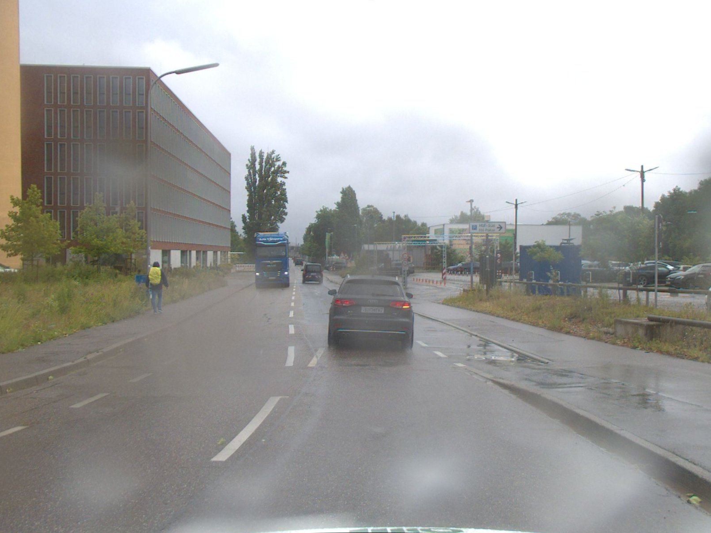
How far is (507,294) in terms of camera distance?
28972mm

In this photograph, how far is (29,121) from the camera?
249 ft

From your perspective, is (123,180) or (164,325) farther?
(123,180)

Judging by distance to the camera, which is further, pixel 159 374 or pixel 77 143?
pixel 77 143

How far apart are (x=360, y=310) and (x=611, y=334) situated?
6.28 m

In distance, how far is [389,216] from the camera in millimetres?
30830

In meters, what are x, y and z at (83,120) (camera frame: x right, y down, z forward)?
(-28.74, -14.74, 76.25)

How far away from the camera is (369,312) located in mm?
13730

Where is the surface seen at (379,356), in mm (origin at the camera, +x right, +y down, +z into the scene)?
(456, 1598, 13347)

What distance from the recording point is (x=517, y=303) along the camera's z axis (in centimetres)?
2447

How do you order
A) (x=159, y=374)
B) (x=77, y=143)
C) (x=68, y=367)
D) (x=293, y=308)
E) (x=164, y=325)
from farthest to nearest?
(x=77, y=143) > (x=293, y=308) > (x=164, y=325) > (x=68, y=367) > (x=159, y=374)

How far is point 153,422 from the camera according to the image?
716cm

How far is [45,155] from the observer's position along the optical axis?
76308 mm

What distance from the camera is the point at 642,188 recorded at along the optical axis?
2122 inches

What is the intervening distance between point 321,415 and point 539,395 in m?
2.86

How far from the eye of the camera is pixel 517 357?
44.3 feet

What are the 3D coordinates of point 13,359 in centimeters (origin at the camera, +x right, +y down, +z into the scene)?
(-557, 145, 1182)

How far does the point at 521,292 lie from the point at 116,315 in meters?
15.5

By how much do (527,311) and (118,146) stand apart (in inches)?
2497

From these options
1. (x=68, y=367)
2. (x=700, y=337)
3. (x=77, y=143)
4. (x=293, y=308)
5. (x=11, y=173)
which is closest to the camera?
(x=68, y=367)

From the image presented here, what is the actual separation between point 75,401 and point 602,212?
1808cm

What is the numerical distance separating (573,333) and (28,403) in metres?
12.6
